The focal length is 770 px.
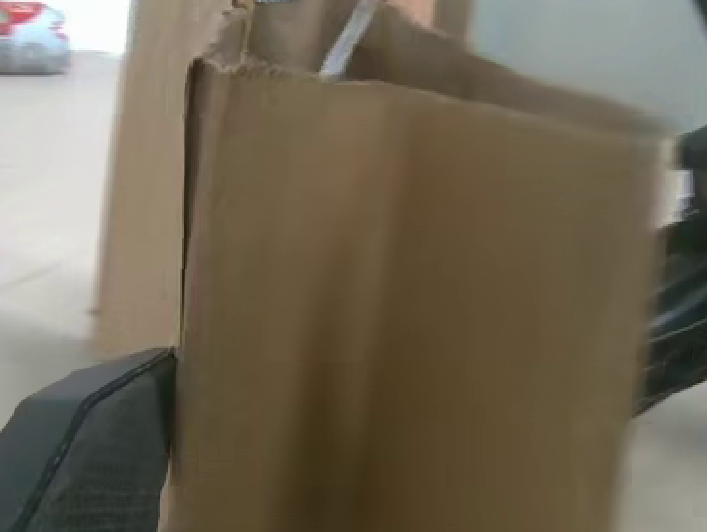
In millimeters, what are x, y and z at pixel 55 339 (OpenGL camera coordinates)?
(-118, -29, -304)

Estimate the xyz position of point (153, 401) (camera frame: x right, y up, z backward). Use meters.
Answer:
(-0.023, -0.016, -0.089)

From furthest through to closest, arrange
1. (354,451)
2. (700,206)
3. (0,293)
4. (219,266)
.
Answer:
(0,293)
(700,206)
(354,451)
(219,266)

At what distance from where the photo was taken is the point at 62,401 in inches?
2.99

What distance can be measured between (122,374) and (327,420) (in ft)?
0.13

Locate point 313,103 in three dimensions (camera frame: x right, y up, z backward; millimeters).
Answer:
(-5, 20, -99)

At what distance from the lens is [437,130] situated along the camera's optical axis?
0.353 ft

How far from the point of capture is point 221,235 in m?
0.10

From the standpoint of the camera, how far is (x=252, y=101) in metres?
0.09

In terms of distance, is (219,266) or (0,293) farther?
(0,293)

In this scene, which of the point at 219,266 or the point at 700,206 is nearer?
the point at 219,266

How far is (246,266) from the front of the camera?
9.8 cm

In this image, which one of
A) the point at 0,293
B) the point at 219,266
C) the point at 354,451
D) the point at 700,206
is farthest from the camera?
the point at 0,293

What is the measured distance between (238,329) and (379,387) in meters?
0.03

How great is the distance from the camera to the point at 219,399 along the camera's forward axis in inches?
3.89

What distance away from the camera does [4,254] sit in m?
0.38

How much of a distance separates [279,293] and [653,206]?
0.165 feet

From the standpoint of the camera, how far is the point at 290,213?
101mm

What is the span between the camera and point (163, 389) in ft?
0.30

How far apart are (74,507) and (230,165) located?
1.72 inches

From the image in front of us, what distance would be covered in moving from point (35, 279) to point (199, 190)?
285mm
